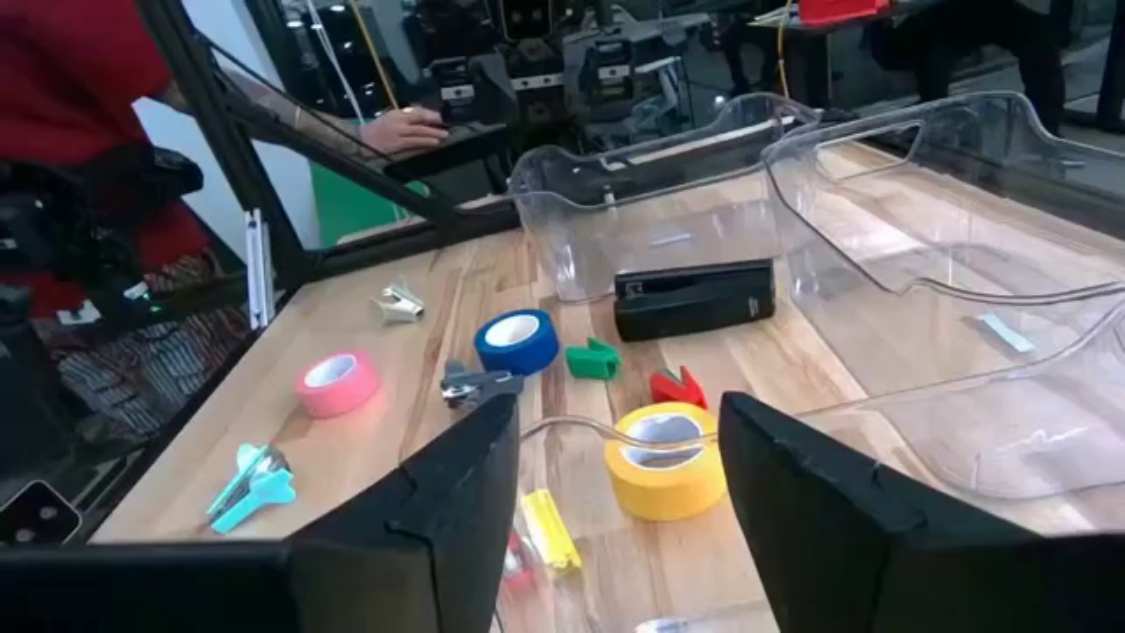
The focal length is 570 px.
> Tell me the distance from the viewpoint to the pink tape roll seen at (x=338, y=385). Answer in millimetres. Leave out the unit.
432
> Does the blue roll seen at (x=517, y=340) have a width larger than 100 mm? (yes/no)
No.
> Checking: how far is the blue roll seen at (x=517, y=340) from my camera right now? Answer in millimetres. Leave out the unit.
439
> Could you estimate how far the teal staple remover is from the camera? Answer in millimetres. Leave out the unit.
355
